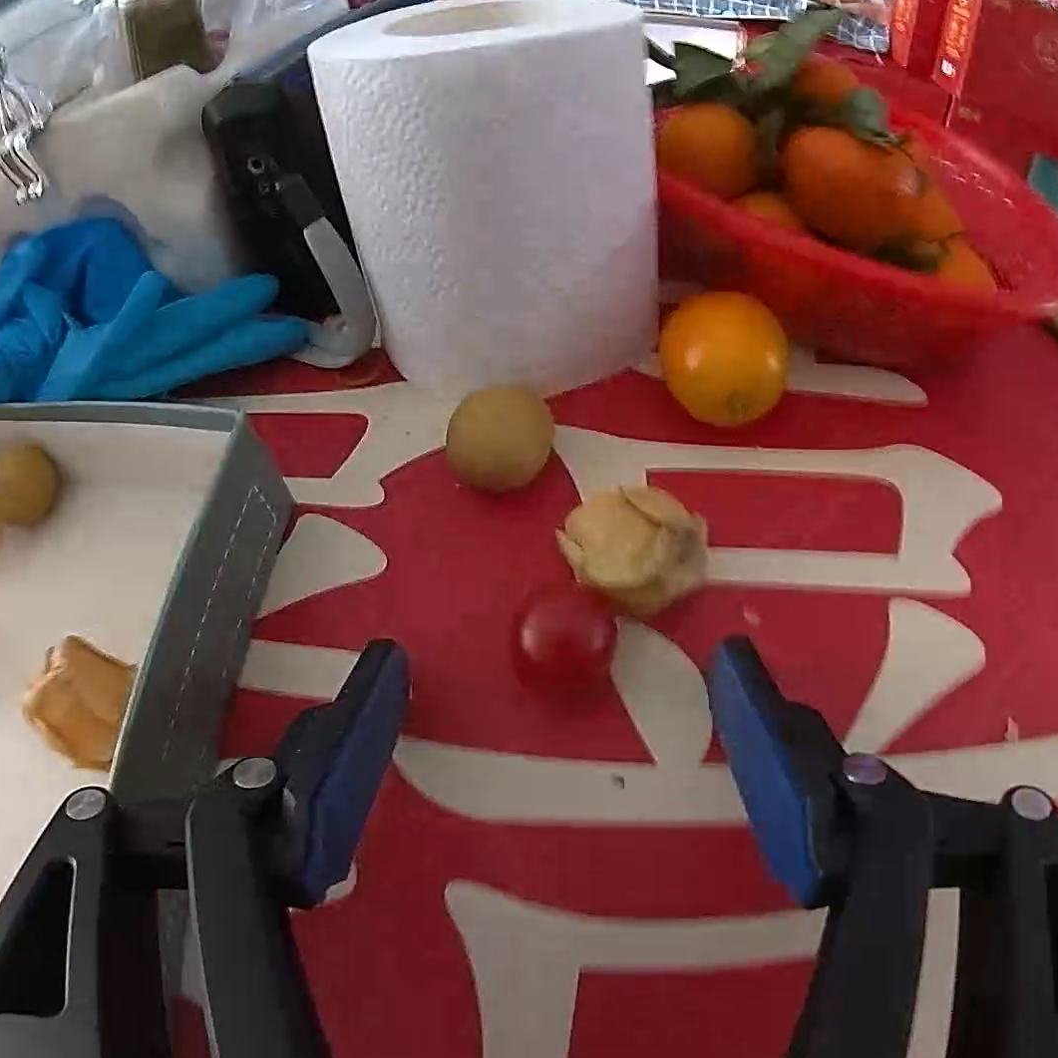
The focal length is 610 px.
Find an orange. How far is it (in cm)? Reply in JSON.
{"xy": [724, 357], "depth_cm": 14.1}
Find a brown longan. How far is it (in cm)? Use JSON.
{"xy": [500, 437], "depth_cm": 13.7}
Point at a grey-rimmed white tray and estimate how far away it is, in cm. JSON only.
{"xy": [213, 574], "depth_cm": 11.4}
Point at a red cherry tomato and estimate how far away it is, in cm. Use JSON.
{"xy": [564, 639], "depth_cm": 11.2}
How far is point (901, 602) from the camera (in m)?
0.130
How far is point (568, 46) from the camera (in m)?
0.096
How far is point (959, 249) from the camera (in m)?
0.155
